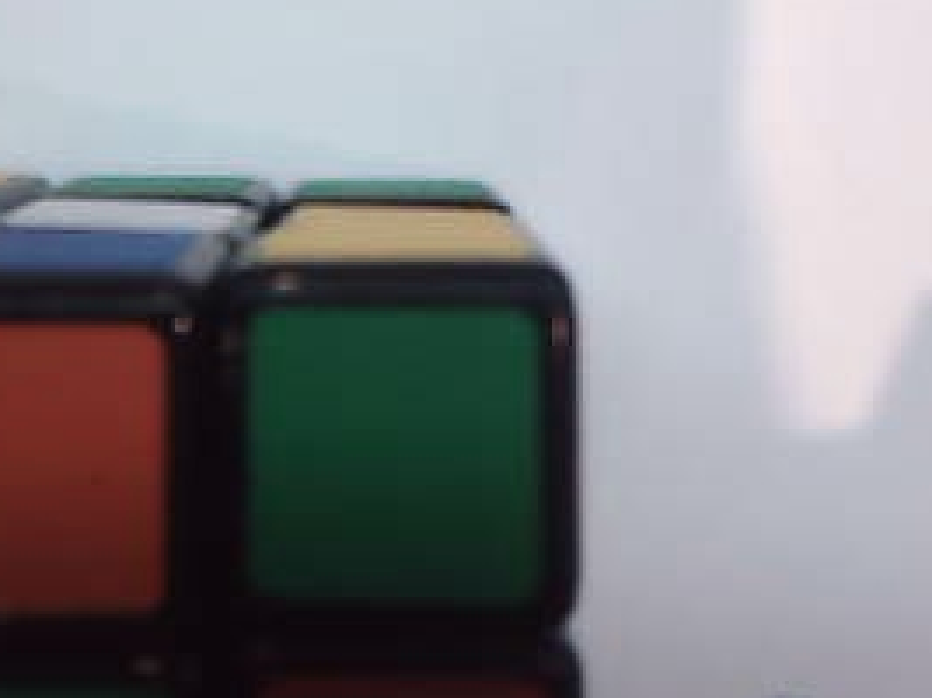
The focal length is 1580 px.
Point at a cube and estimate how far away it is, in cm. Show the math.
Position in the image: (399, 340)
Opposite edges: (228, 415), (574, 415)
Span in pixels = 574 - 228 = 346 px
Physical span ≈ 1.8 cm
Distance = focal length × physical span / span in pixels = 1580 × 1.8 / 346 = 8.2 cm
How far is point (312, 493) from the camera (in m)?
0.083
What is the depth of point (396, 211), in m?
0.117
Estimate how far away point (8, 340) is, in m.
0.082
